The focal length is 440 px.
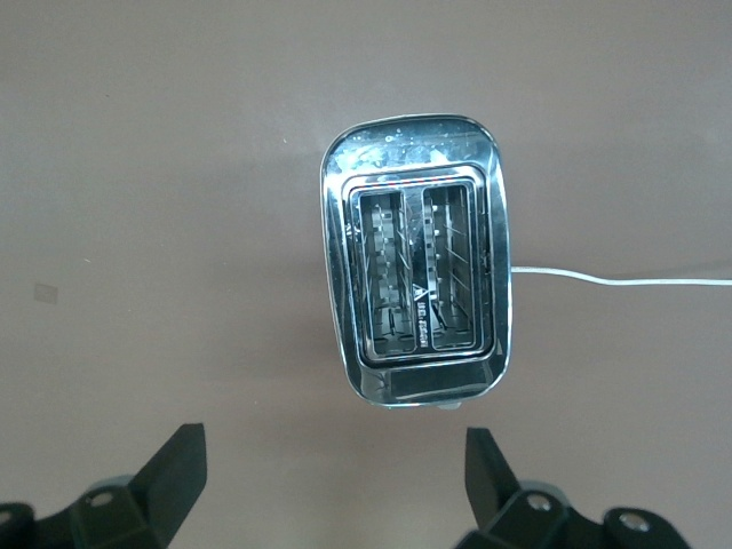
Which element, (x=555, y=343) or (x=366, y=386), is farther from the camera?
(x=555, y=343)

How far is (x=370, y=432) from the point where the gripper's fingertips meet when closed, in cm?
46.0

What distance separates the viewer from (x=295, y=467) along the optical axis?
0.607m

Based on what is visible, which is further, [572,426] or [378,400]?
[572,426]

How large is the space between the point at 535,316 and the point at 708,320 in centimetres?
22.5

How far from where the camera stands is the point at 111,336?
0.571m

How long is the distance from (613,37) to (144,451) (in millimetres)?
790

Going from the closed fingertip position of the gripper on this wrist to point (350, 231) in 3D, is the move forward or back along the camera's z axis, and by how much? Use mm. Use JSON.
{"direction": "forward", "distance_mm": 208}

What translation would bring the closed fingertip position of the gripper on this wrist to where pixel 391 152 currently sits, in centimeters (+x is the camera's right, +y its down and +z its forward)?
(2.9, -15.8, 19.0)

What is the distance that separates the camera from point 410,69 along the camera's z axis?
0.514 m

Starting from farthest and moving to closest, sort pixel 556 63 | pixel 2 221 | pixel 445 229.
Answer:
1. pixel 2 221
2. pixel 556 63
3. pixel 445 229

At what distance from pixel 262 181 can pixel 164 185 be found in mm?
121

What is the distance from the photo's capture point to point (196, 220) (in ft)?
1.793

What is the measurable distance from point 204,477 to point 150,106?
19.40 inches

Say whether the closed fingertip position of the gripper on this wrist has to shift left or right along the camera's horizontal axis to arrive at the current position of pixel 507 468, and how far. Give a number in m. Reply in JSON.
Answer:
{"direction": "right", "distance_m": 0.049}

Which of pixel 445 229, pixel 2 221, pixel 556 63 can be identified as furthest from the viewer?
pixel 2 221

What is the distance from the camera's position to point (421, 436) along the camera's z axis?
0.598 meters

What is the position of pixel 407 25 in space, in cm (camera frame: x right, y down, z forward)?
(4.5, -28.8, 50.6)

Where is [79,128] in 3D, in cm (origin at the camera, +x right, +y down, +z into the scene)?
(-34.8, -17.8, 52.7)

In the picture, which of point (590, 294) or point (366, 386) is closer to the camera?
point (366, 386)

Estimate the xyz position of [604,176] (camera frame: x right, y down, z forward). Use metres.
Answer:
(0.287, -0.121, 0.535)

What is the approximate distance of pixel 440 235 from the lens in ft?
1.244

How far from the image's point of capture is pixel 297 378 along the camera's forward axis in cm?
58.3

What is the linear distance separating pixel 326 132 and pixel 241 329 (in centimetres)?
27.0

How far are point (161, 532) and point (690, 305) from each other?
25.46 inches

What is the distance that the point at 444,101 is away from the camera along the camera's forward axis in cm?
52.0

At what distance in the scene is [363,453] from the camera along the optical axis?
0.603m
